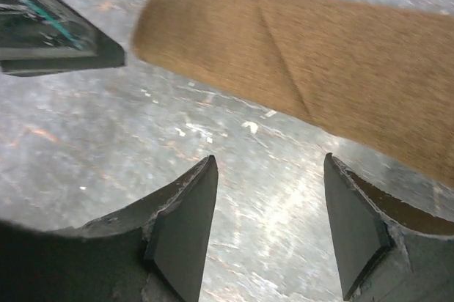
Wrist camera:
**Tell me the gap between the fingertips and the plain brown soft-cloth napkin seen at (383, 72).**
That's about 7.6 centimetres.

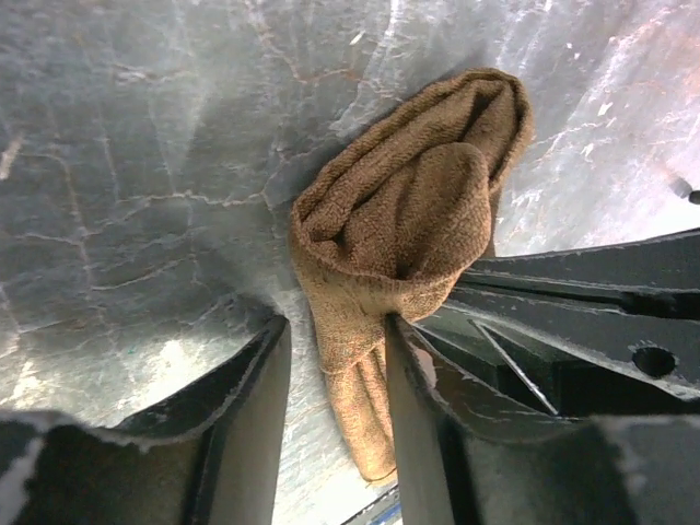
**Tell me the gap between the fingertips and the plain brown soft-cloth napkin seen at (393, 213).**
That's about 4.0 centimetres.

